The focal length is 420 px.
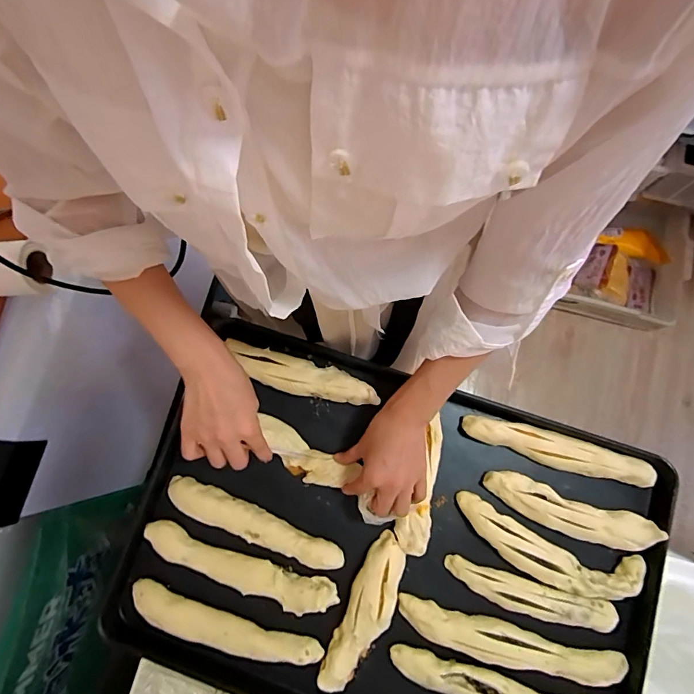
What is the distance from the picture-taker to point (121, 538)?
2.801 feet

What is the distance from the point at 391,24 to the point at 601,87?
89mm

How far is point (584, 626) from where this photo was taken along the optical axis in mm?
485

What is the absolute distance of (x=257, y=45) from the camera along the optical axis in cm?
15.2

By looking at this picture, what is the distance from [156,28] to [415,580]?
554mm

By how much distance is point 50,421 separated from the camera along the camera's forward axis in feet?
1.77

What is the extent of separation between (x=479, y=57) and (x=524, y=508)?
1.628ft

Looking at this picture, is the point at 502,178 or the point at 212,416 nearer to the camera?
the point at 502,178

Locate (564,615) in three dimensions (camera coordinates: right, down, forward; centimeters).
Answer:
(24.9, 30.7, 48.8)

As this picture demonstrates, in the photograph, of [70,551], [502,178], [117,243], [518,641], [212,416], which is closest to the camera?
[502,178]

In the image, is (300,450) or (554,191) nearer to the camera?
(554,191)

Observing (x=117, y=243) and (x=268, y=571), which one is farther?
(x=268, y=571)

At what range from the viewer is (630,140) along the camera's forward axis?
7.90 inches

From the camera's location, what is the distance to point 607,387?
1370mm

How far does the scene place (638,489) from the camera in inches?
20.50

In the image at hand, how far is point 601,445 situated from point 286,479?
0.39 m

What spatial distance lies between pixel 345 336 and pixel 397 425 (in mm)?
141

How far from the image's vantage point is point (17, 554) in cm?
61.6

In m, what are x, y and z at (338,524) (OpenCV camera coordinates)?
(-0.011, 0.219, 0.526)

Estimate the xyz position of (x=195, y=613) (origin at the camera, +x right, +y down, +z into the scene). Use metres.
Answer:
(-0.176, 0.310, 0.496)

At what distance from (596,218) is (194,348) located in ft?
1.12

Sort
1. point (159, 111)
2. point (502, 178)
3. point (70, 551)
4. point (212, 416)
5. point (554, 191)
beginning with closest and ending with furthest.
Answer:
point (159, 111), point (502, 178), point (554, 191), point (212, 416), point (70, 551)

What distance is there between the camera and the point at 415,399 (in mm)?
437
